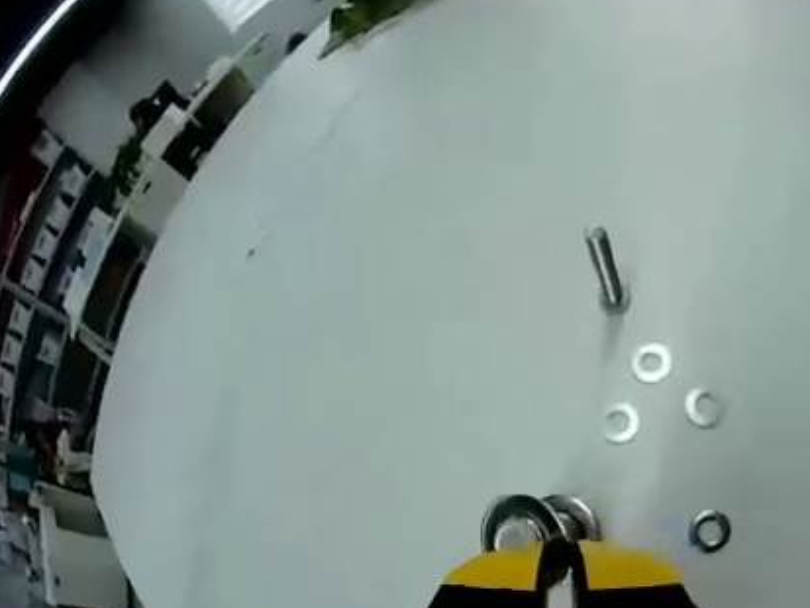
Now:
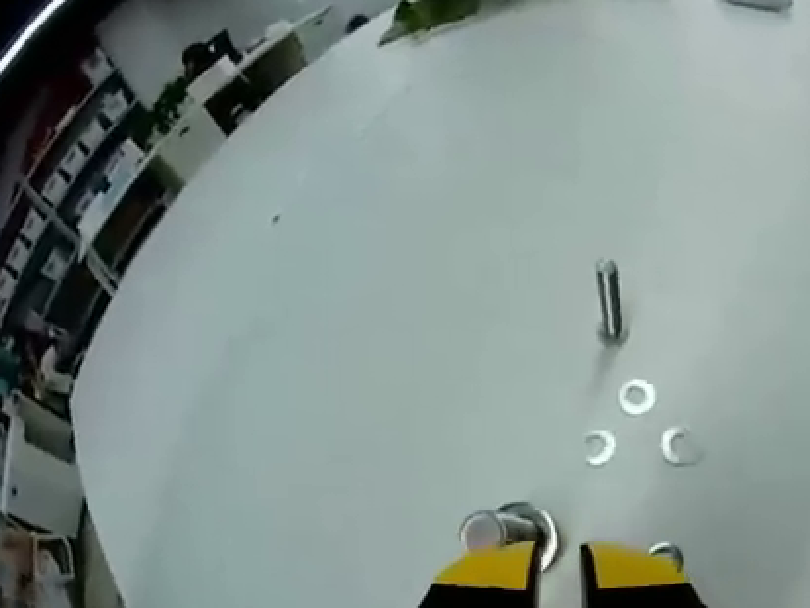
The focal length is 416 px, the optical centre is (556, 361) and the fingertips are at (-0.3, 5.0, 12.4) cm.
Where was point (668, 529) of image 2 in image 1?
[709, 497]
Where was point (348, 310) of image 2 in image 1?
[340, 326]
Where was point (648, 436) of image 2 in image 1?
[670, 402]
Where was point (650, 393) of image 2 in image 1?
[665, 357]
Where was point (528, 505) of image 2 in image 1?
[559, 495]
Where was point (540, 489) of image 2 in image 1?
[569, 472]
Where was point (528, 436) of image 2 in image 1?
[546, 422]
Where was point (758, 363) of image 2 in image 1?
[770, 308]
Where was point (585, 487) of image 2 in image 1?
[615, 465]
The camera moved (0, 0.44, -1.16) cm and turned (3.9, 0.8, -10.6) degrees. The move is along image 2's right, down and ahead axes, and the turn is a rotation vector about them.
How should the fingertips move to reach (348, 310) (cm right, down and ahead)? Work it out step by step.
Same point in image 1: (340, 326)
Lens distortion: too large to triangulate
Depth by eye ≈ 28.1 cm
Right of the camera ≈ -15.6 cm
Down from the camera ≈ -3.7 cm
From the fingertips = (right, down, depth) - fingertips = (-15.6, -3.7, 28.1) - (-0.3, 5.0, 12.4) = (-15.3, -8.7, 15.7) cm
If I closed now, would that point be between the fingertips? no
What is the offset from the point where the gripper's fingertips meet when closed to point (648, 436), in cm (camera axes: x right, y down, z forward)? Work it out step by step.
Same point in image 1: (670, 402)
Lens distortion: small
Corrected for the turn = (670, 402) rotated by (-3.9, -0.8, 10.6) degrees = (653, 450)
Disparity in y = 450 - 436 = 14 px
Pixels from centre = 450 - 361 = 89 px
Depth = (focal length * move down - pixels from centre * move ahead) / disparity = (416 * 0.44 - 89 * (-1.16)) / 14 = (183.04 - (-103.24)) / 14 = 286.28 / 14 = 20.4 cm
Right of the camera ≈ 4.6 cm
Down from the camera ≈ 3.8 cm
From the fingertips = (right, down, depth) - fingertips = (4.6, 3.8, 20.4) - (-0.3, 5.0, 12.4) = (4.9, -1.2, 8.0) cm
If I closed now, would that point be between the fingertips? no
